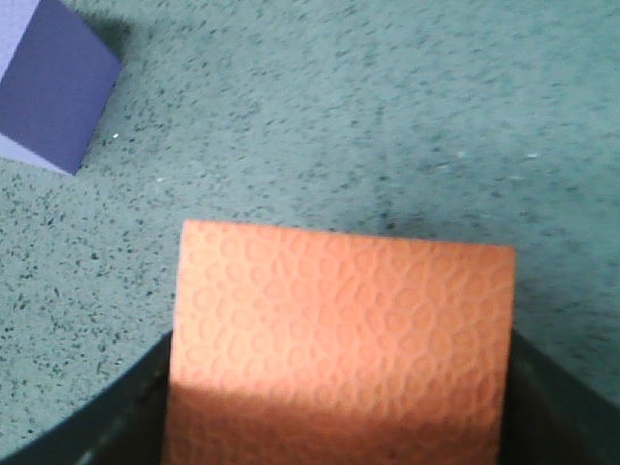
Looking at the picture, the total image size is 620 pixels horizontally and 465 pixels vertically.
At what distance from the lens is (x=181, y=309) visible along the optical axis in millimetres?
95

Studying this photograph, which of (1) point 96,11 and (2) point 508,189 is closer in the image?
(2) point 508,189

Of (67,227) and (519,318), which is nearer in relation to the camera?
(519,318)

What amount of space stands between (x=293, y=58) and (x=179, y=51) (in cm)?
5.6

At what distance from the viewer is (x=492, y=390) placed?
0.305 feet

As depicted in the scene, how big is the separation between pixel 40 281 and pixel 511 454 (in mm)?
216

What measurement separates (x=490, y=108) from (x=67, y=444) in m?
0.209

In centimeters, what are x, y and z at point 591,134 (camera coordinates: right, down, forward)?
(11.5, -4.0, 22.5)

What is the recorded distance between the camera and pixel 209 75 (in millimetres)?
261

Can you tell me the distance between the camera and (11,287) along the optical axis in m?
0.250

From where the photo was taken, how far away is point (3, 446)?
232 mm

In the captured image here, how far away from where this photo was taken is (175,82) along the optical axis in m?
0.262

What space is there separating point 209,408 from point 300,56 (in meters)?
0.197

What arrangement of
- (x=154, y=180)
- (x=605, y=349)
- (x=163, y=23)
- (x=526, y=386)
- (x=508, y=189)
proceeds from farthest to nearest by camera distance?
(x=163, y=23), (x=154, y=180), (x=508, y=189), (x=605, y=349), (x=526, y=386)

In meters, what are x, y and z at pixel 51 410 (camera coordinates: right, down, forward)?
(-0.104, 0.072, 0.233)

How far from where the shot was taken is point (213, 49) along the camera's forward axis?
0.264 m

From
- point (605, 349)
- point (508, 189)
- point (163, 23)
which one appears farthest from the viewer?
point (163, 23)

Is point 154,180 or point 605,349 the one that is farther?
point 154,180

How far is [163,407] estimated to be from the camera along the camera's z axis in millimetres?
94

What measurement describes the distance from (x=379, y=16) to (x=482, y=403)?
0.207 metres

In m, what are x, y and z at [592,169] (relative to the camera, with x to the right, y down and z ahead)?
(0.113, -0.025, 0.221)

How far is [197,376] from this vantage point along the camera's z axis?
0.308 ft

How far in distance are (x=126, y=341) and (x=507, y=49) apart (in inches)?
8.05
